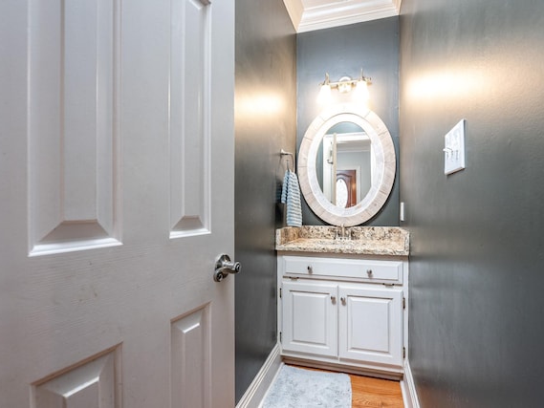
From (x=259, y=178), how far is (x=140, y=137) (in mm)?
1068

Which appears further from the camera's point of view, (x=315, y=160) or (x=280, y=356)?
(x=315, y=160)

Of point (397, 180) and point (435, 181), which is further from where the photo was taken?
point (397, 180)

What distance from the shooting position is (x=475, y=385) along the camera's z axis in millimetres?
608

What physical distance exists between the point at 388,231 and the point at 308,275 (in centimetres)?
76

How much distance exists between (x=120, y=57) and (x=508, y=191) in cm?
76

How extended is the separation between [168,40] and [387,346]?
1.93 m

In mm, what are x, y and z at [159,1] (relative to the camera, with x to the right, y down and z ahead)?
(-245, -444, 622)

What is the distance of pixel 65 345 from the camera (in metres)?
0.46

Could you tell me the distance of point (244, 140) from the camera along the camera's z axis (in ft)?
4.69

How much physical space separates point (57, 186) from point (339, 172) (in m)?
2.04

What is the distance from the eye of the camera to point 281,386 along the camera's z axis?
173 cm

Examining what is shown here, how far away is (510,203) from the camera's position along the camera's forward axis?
0.47 metres

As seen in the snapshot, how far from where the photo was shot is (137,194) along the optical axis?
57 cm

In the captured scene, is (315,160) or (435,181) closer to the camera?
(435,181)

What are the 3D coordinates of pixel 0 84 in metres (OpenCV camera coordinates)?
(-0.36, -0.16, 0.39)

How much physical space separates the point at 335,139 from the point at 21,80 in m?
2.10

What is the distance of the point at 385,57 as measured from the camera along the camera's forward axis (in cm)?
215

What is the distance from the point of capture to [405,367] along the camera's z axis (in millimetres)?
1632

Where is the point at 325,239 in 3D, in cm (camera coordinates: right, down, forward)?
(44, 29, 227)

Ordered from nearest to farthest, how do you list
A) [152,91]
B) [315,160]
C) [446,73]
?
[152,91] → [446,73] → [315,160]

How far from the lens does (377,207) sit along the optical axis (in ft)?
7.07

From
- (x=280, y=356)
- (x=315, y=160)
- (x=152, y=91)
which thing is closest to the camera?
(x=152, y=91)
